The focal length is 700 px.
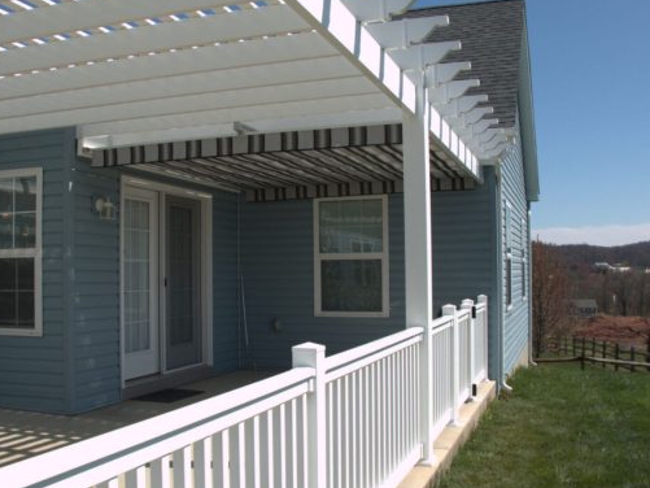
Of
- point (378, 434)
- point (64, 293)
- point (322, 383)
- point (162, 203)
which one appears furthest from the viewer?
point (162, 203)

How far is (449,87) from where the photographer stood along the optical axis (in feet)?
15.7

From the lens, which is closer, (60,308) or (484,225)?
(60,308)

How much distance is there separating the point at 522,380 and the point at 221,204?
15.1 feet

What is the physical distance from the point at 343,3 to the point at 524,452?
3.89m

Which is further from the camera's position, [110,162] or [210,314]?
[210,314]

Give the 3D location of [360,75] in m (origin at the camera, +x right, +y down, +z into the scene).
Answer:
(0.21, -1.01, 4.23)

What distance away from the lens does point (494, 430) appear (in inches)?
248

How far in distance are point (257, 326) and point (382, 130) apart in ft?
13.1

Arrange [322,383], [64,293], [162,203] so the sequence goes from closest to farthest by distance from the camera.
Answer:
[322,383], [64,293], [162,203]

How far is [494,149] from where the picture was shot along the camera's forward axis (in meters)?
7.37

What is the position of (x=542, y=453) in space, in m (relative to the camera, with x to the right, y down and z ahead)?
(1.69, 1.62, 5.52)

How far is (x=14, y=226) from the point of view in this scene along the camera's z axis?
20.3 feet

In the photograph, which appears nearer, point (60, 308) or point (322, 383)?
point (322, 383)

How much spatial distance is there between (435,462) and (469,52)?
23.8 ft

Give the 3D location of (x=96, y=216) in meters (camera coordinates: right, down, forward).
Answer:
(-2.07, -0.25, 6.28)

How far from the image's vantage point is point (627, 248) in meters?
54.4

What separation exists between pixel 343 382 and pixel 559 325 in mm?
24269

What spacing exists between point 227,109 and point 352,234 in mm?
3544

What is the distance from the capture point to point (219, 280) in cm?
839

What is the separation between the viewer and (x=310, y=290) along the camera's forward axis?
28.1 ft

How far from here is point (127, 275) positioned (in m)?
6.94

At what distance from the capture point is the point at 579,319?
31995 millimetres
